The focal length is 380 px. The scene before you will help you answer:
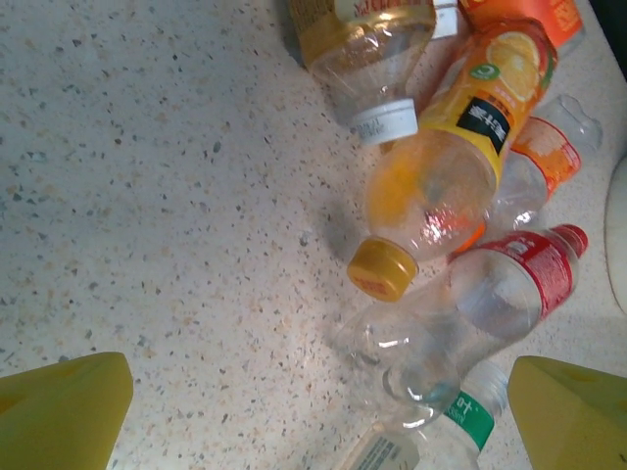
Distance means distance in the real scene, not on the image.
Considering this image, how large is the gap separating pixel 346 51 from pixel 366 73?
15 mm

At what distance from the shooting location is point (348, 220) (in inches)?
8.59

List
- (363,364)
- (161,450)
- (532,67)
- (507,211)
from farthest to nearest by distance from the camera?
1. (507,211)
2. (532,67)
3. (363,364)
4. (161,450)

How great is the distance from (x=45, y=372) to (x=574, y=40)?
1.097 ft

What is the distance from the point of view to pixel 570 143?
10.28 inches

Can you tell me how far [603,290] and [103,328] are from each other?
51.8 cm

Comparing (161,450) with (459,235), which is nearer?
(161,450)

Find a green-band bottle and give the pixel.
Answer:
[468, 423]

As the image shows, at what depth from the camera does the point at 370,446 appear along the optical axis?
0.205m

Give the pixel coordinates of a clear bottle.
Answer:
[420, 337]

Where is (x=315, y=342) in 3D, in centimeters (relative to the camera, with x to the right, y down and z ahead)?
(0.1, 5.8, 20.4)

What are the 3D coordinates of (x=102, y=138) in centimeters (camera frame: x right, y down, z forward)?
(-8.2, -3.7, 14.7)

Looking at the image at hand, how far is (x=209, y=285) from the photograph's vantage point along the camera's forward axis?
0.171m

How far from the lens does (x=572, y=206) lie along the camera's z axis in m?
0.397

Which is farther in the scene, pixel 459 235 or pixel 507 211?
pixel 507 211

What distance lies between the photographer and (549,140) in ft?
0.841

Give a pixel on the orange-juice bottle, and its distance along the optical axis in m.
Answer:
(441,165), 0.186 m

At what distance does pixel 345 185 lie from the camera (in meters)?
0.218

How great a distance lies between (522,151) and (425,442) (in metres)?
0.190

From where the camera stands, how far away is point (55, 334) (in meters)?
0.137
